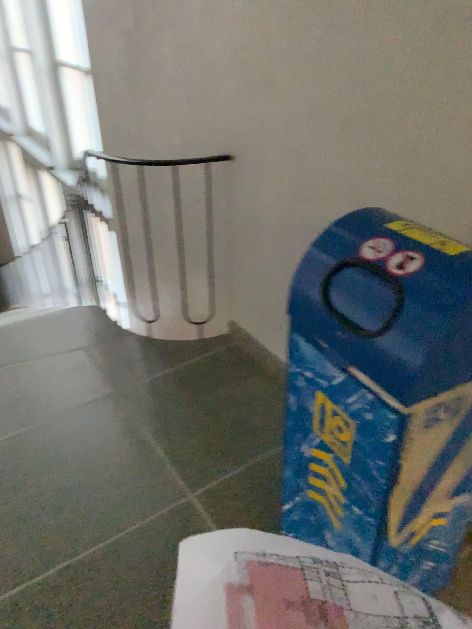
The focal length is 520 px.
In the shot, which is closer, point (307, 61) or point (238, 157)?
point (307, 61)

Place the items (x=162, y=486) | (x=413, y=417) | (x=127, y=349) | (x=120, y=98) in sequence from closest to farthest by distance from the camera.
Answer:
(x=413, y=417) < (x=162, y=486) < (x=127, y=349) < (x=120, y=98)

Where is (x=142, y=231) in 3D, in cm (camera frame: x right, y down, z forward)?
(-62, -51, 349)

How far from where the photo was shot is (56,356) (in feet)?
8.41

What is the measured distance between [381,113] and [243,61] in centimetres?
72

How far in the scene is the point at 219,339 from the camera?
8.73 ft

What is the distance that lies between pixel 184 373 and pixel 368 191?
123cm

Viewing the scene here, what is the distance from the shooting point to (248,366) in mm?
2459

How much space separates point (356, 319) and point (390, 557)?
0.62 m

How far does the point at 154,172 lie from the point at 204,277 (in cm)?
71

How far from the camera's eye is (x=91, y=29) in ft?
9.99

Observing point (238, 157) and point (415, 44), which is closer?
point (415, 44)

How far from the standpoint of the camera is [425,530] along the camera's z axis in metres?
1.22

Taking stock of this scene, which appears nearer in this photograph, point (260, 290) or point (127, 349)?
point (260, 290)

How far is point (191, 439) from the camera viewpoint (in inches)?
81.9

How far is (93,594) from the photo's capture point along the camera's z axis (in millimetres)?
1547

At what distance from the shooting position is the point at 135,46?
2.80m

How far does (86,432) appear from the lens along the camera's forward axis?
2119mm

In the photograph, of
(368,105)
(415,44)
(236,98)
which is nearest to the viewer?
(415,44)

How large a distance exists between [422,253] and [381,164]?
2.15ft

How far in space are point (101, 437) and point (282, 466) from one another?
81 cm

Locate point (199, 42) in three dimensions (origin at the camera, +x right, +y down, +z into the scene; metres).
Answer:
(-0.14, -1.07, 2.11)

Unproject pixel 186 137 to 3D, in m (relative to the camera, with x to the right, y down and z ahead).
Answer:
(-0.24, -0.83, 2.55)
